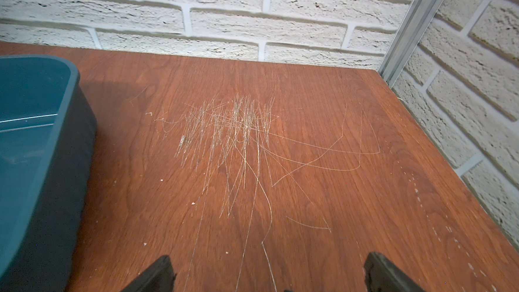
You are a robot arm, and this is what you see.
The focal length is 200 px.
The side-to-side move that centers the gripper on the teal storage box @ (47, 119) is 26.2 cm to the left.
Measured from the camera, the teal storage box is 22.6 cm away.
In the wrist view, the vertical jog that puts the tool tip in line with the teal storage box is 2.1 cm up.
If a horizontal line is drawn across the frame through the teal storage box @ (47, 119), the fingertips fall below it.
